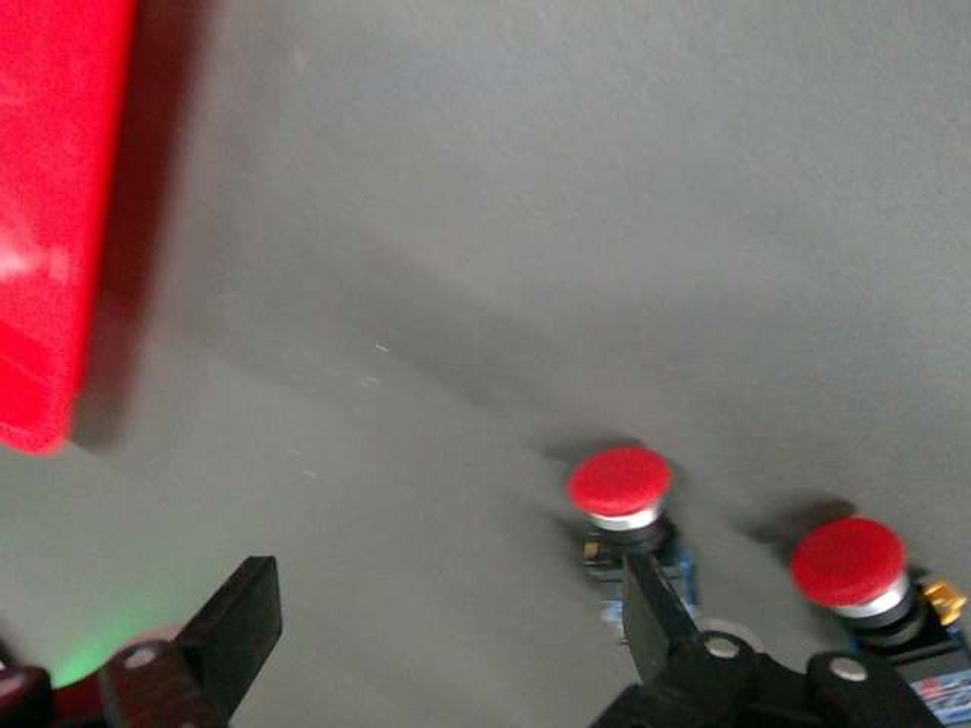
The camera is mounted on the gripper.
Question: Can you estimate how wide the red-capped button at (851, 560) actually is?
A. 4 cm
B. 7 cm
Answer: A

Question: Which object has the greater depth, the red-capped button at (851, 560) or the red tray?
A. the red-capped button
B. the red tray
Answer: B

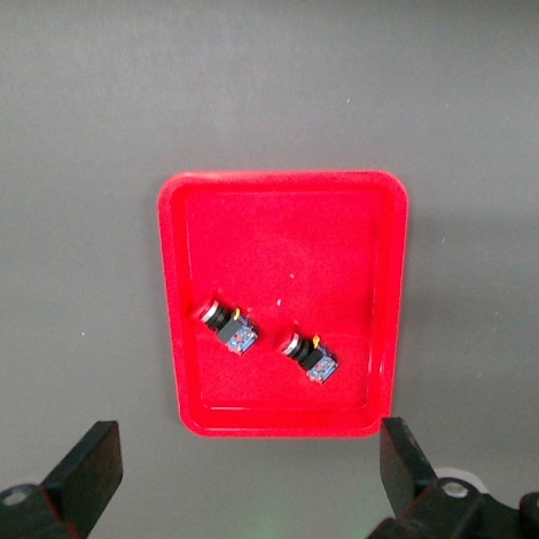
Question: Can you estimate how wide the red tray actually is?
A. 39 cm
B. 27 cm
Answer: B

